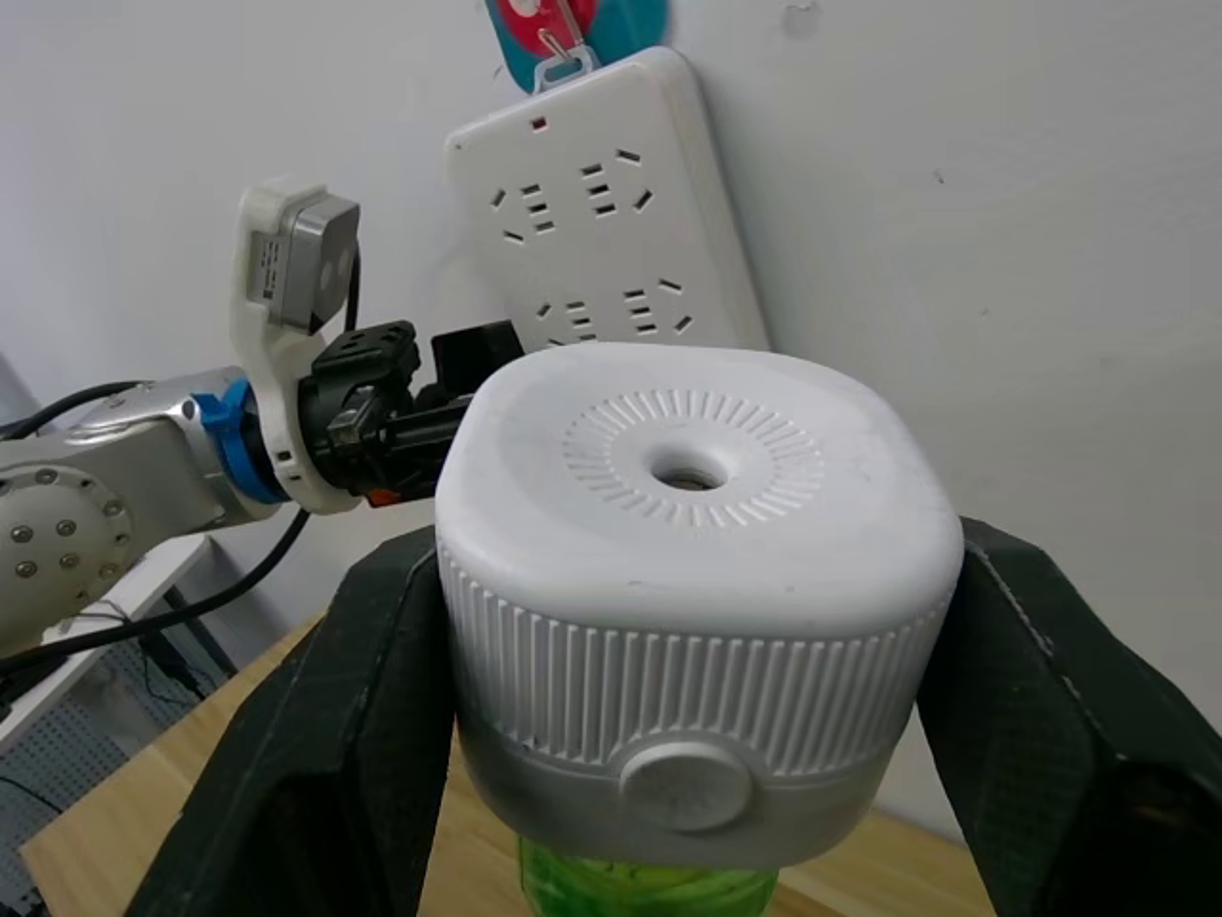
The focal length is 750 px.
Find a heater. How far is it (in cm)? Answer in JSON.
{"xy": [695, 553], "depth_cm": 6.9}
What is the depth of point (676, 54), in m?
0.209
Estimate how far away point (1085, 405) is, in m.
0.214
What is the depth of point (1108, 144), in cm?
17.7
